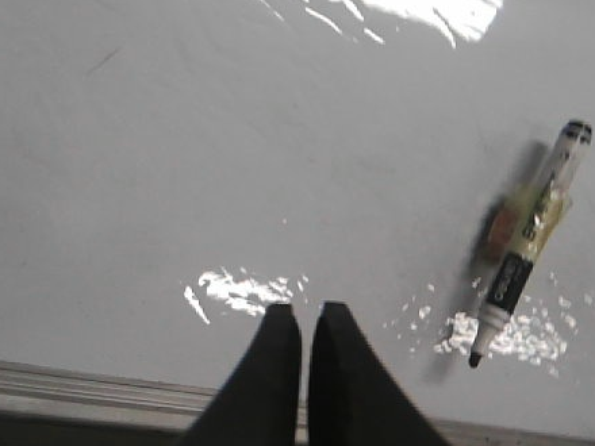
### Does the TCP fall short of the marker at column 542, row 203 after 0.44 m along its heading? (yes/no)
no

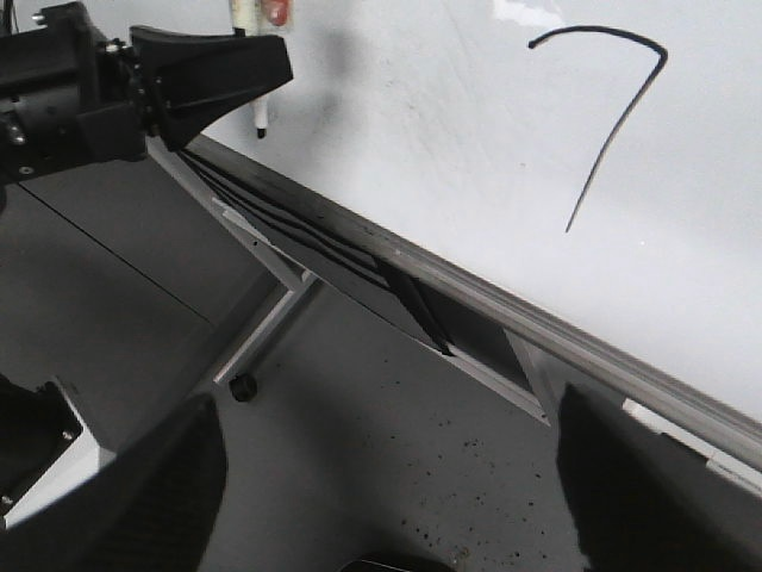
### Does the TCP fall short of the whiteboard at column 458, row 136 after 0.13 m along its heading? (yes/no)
yes

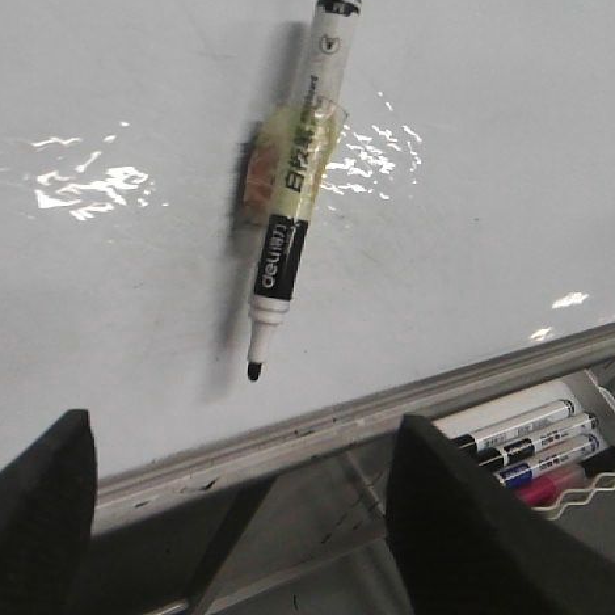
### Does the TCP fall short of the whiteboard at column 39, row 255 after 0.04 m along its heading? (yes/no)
yes

